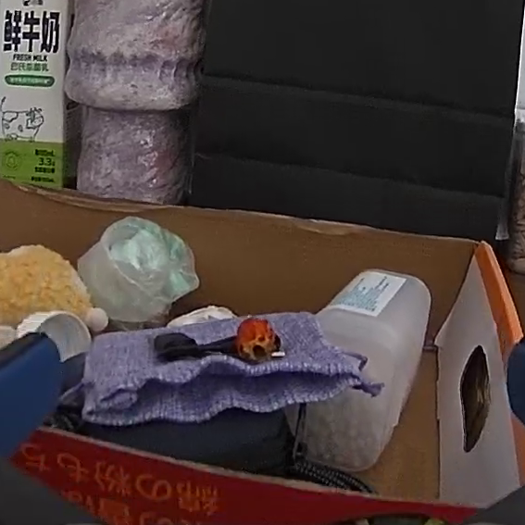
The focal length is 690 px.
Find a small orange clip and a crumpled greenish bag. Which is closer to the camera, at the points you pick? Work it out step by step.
Small orange clip: pixel (256, 335), depth ~ 22.9 cm
Crumpled greenish bag: pixel (138, 259), depth ~ 35.6 cm
Compare the depths: 22.9 < 35.6
Closer: small orange clip
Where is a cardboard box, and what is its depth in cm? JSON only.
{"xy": [286, 241], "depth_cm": 38.7}
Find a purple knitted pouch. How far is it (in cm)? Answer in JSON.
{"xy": [221, 370], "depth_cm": 20.9}
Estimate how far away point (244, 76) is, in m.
0.556
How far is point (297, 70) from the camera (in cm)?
54.6
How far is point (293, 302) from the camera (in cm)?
39.6
